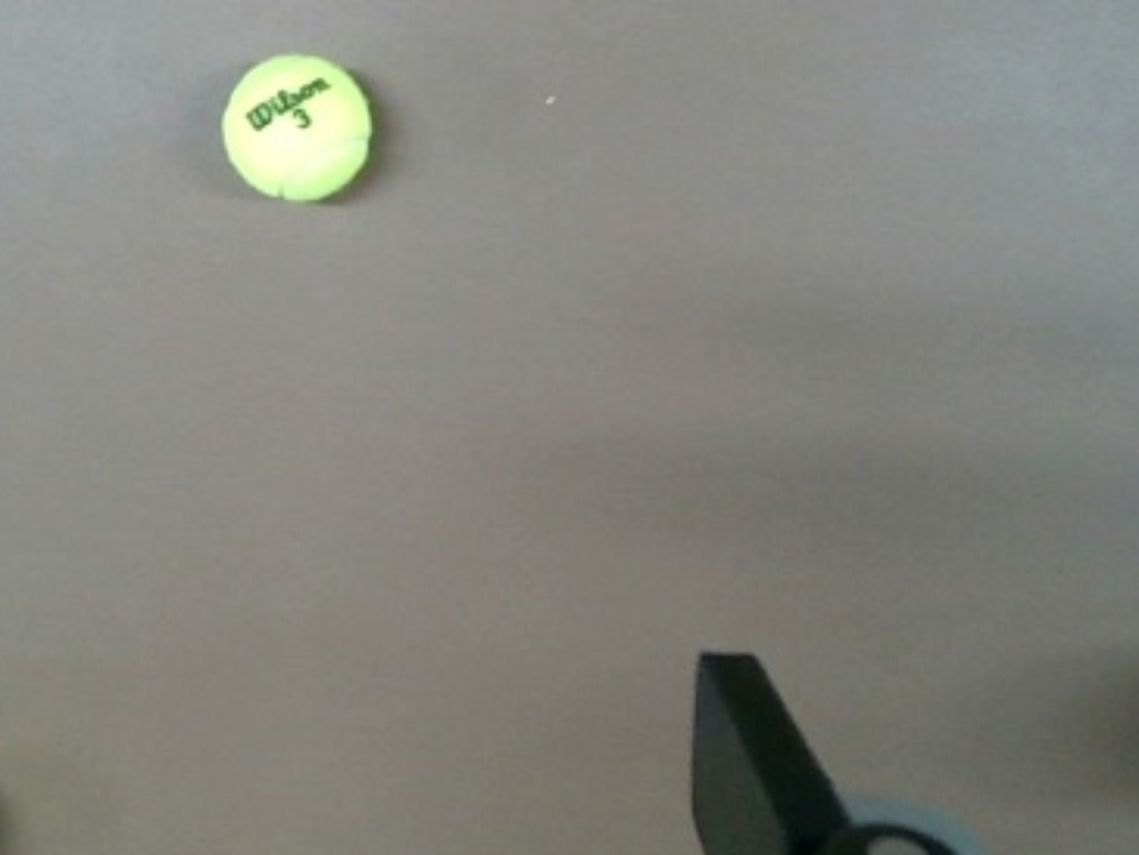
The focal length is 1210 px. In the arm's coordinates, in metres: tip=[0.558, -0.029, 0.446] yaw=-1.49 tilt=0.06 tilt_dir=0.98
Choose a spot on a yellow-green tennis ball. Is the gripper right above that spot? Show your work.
Yellow-green tennis ball: at (298, 117)
Spot straight below the gripper: (436, 338)
Gap right in the picture ≈ -0.059 m
Gap up in the picture ≈ 0.109 m
Picture right, in the arm's axes = (cos(yaw), sin(yaw)) = (cos(-1.49), sin(-1.49)) = (0.081, -0.997)
Picture up, in the arm's axes = (-sin(yaw), cos(yaw)) = (0.997, 0.081)
Move = gap right × picture right + gap up × picture up = -0.059 × (0.081, -0.997) + 0.109 × (0.997, 0.081) = (0.104, 0.068) m
Goal = tip + move = (0.558, -0.029) + (0.104, 0.068) = (0.662, 0.039) m
Distance to move = √(0.104² + 0.068²) = 0.124 m
Lined up (within 0.02 m)? 0.124 ≥ 0.02, so no
